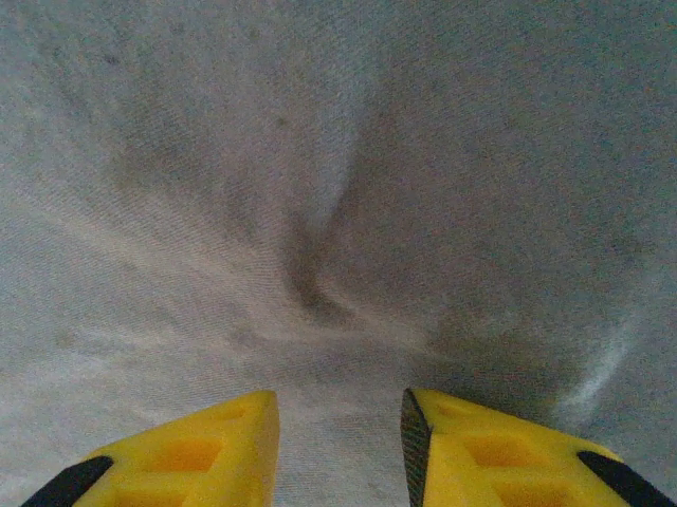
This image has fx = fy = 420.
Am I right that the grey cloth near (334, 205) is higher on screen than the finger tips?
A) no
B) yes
B
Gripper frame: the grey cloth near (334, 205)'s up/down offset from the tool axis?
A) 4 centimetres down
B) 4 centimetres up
B
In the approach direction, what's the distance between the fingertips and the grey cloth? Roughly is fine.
1 centimetre
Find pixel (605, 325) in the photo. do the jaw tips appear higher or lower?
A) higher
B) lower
B
